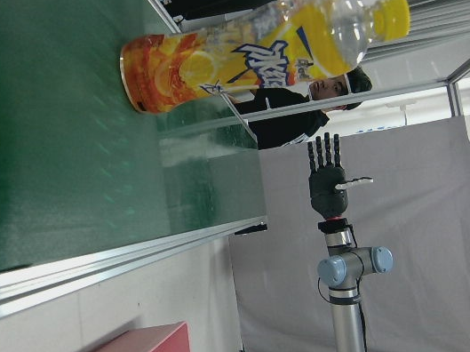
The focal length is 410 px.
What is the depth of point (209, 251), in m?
1.355
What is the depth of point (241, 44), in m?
0.311
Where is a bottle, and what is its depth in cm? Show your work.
Position in the image: (308, 37)
Opposite edges: (257, 9), (275, 86)
Span in the image = √((275 − 257)² + (86 − 9)²) = 79 px
Actual span ≈ 6.0 cm
Distance = focal length × actual span ÷ span in the image = 410 × 6.0 ÷ 79 = 31.1 cm
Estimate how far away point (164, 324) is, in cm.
88.7
